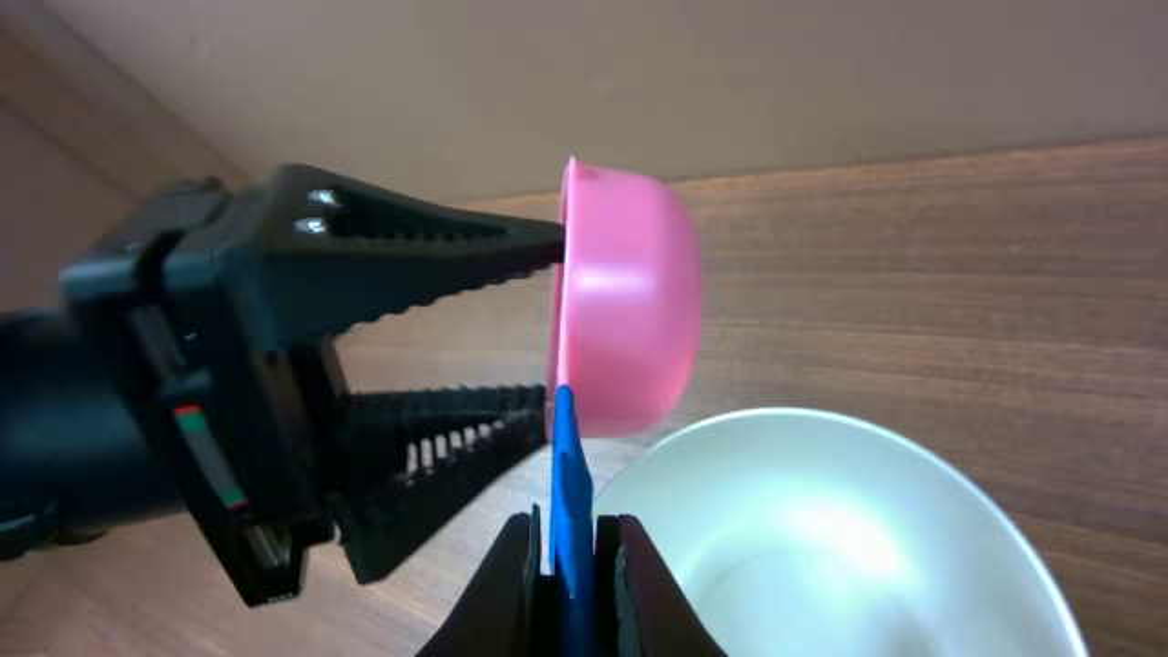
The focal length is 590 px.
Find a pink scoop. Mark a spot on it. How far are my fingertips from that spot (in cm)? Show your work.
Where the fingertips would meet: pixel (576, 544), depth: about 9.5 cm
Pink scoop: pixel (626, 331), depth: about 12.5 cm
Ahead = object depth - fingertip depth = 12.5 - 9.5 = 3.0 cm
Right of the fingertips: about 1.1 cm
Down from the fingertips: about -3.4 cm
Total distance = sqrt(ahead^2 + right^2 + down^2) = sqrt(3.0^2 + 1.1^2 + (-3.4)^2) = 4.7 cm
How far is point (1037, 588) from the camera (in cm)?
17.0
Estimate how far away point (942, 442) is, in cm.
29.4
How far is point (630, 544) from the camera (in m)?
0.079
